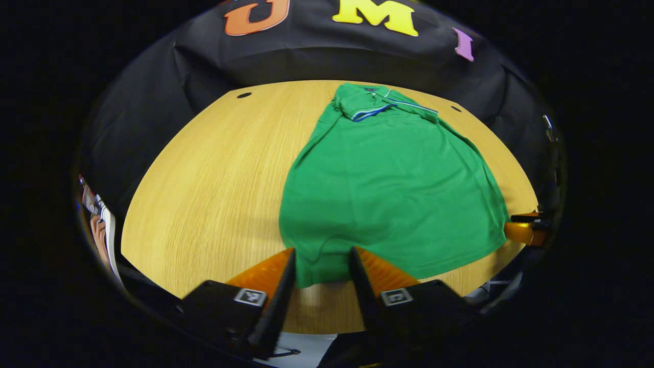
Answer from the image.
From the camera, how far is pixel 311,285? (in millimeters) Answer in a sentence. The camera sees pixel 311,285 at a depth of 118 mm.
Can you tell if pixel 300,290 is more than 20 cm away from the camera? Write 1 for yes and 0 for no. 0
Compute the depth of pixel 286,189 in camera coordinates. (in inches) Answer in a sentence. Pixel 286,189 is at a depth of 7.1 in.
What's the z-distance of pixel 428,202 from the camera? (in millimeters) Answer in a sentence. Looking through the camera, pixel 428,202 is about 166 mm away.
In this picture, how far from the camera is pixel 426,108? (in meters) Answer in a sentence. Along the camera's viewing axis, pixel 426,108 is 0.287 m out.
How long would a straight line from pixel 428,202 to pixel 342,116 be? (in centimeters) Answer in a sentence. Taking depth into account, pixel 428,202 and pixel 342,116 are 22.0 cm apart.
